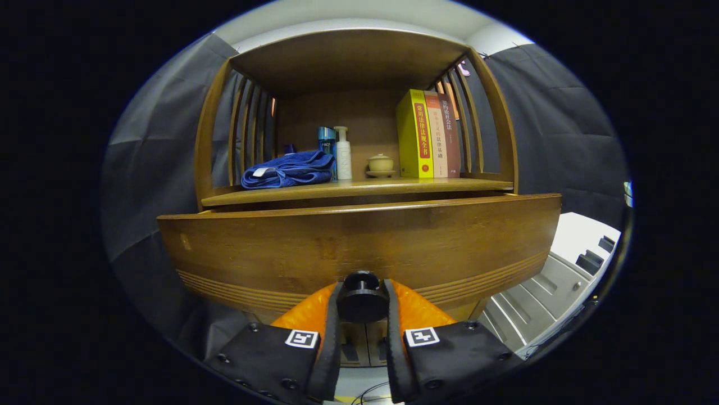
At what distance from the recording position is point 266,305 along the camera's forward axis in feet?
0.515

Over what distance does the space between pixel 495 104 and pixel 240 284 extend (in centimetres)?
54.4

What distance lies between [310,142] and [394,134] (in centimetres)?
30.1

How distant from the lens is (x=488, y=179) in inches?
13.40

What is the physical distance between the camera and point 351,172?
24.64 inches

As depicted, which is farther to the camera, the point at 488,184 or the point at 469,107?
the point at 469,107

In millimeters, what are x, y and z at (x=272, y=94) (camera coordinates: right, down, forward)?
(-344, -492, 484)

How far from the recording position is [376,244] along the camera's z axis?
0.150 m

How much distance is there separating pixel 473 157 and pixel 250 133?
25.15 inches

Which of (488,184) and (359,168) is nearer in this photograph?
(488,184)

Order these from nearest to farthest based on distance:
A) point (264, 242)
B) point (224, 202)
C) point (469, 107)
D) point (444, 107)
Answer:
point (264, 242) → point (224, 202) → point (469, 107) → point (444, 107)

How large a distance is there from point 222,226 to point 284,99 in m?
0.687

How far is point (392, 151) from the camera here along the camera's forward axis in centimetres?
61.5

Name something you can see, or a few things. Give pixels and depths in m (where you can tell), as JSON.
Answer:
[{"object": "brown wooden cabinet", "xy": [359, 112], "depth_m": 0.581}, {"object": "small lidded ceramic pot", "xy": [381, 164], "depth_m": 0.535}, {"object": "folded blue towel", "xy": [289, 170], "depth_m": 0.344}, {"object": "round dark drawer knob", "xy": [362, 301]}, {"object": "white pump bottle", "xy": [343, 153], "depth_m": 0.557}]

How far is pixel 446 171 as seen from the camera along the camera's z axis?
46.0 cm

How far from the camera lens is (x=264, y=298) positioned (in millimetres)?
156

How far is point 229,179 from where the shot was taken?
346 mm

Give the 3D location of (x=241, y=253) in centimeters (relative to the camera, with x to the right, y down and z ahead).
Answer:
(-12.1, 5.0, 14.7)
